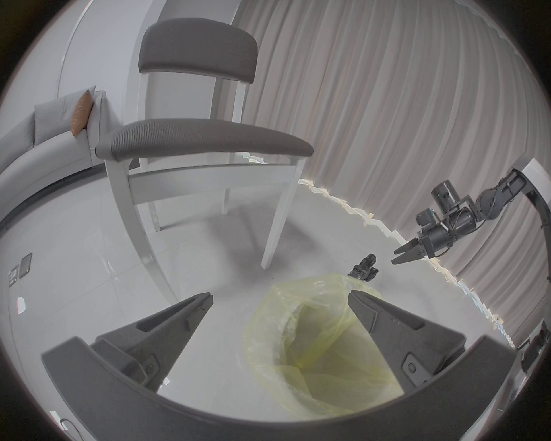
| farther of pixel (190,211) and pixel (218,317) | Pixel (190,211). |
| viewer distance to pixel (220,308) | 39.2 centimetres. |
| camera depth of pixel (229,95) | 149.4 centimetres. |
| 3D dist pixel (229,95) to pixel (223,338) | 229.4 centimetres. |
